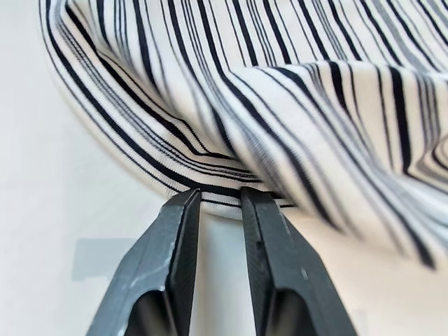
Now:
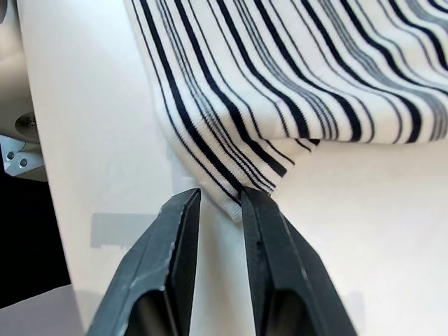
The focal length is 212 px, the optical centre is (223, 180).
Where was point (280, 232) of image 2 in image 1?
on the gripper
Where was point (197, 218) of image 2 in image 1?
on the gripper
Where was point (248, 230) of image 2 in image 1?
on the gripper
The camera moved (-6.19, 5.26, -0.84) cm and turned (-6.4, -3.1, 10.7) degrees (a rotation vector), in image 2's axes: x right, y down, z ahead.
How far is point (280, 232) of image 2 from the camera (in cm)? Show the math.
Match in image 1: it moves with the camera, so can't triangulate
Depth by eye ≈ 6.5 cm
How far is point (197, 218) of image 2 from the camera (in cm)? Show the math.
Match in image 1: it moves with the camera, so can't triangulate
Depth by eye ≈ 9.0 cm
